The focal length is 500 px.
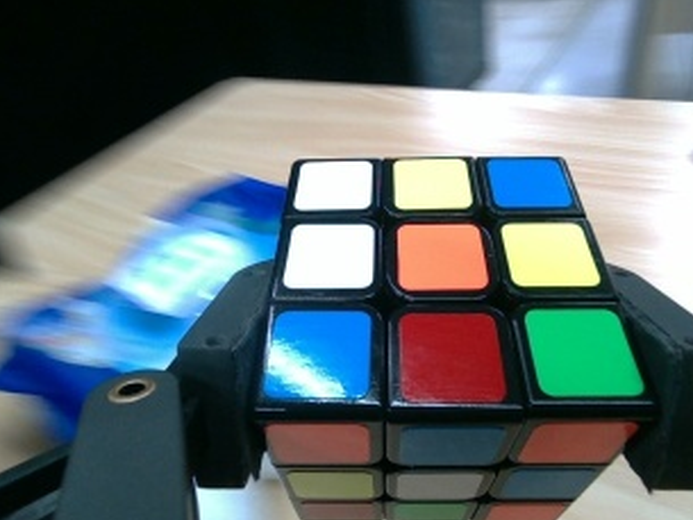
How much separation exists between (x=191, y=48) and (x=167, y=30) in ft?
0.25

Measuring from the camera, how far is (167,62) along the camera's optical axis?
1.21 m

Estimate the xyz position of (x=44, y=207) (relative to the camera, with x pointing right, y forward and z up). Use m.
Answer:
(-0.278, 0.480, 0.048)

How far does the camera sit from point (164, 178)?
47.1cm

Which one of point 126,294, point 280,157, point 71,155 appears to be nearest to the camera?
point 126,294

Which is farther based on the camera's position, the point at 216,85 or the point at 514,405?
the point at 216,85

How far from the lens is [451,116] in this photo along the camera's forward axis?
44.1cm

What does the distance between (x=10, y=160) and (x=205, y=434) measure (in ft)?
3.54

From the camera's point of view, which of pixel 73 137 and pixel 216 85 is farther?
pixel 216 85

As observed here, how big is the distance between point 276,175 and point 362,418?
37.5cm

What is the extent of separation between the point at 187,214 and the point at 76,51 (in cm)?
90.0

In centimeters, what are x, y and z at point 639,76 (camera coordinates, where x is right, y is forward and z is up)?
(86.1, 137.5, 54.1)

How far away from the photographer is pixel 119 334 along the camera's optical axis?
10.37 inches

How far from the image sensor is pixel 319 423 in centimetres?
7.0

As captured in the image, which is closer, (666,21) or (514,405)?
(514,405)

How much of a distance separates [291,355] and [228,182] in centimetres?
32.0

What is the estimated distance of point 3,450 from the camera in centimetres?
26.8

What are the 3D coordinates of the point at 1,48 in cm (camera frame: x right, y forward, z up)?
(-60.2, 92.0, 37.1)

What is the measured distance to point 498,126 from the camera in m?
0.41

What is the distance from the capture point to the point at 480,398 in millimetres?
68

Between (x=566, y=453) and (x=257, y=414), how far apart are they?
4.9 cm

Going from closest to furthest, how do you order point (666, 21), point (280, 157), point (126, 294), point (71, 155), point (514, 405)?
point (514, 405), point (126, 294), point (280, 157), point (71, 155), point (666, 21)

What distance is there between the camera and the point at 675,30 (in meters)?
1.24
